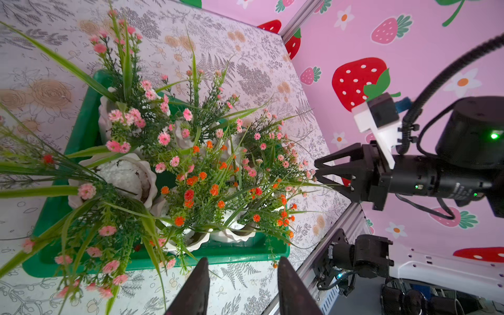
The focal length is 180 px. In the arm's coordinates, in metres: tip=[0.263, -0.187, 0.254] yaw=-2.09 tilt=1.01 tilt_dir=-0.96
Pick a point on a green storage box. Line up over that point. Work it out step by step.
Green storage box: pixel (251, 251)
Spot straight below the gripper: (183, 254)
Gap right in the image ≈ 0.166 m
Gap up in the image ≈ -0.003 m
Image right, in the arm's axes = (cos(yaw), sin(yaw)) = (cos(-2.09), sin(-2.09)) = (-0.496, -0.868)
Image up, in the arm's axes = (-sin(yaw), cos(yaw)) = (0.868, -0.496)
Move = gap right × image right + gap up × image up = 0.166 × (-0.496, -0.868) + (-0.003) × (0.868, -0.496) = (-0.085, -0.143) m
Goal = tip + move = (0.263, -0.187) + (-0.085, -0.143) = (0.178, -0.330) m
Distance to move = √((-0.085)² + (-0.143)²) = 0.166 m
Already lined up (within 0.02 m)? 0.166 ≥ 0.02, so no
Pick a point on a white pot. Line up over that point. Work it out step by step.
White pot: pixel (84, 163)
Spot straight below the gripper: (183, 254)
Gap right in the image ≈ -0.107 m
Gap up in the image ≈ 0.087 m
Image right, in the arm's axes = (cos(yaw), sin(yaw)) = (cos(-2.09), sin(-2.09)) = (-0.496, -0.868)
Image up, in the arm's axes = (-sin(yaw), cos(yaw)) = (0.868, -0.496)
Move = gap right × image right + gap up × image up = -0.107 × (-0.496, -0.868) + 0.087 × (0.868, -0.496) = (0.129, 0.050) m
Goal = tip + move = (0.263, -0.187) + (0.129, 0.050) = (0.392, -0.137) m
Distance to move = √(0.129² + 0.050²) = 0.138 m
Already lined up (within 0.02 m)? 0.138 ≥ 0.02, so no
